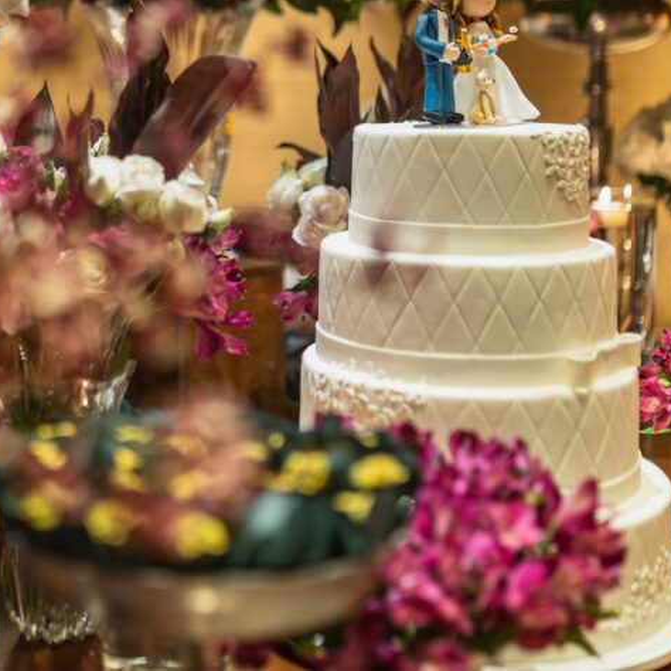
What's the real length of the glass vase near column 13, row 574, longest dimension?
It measures roughly 0.19 m.
will need to grip the glass vase near column 13, row 574, how wide is it
0.13 m wide.
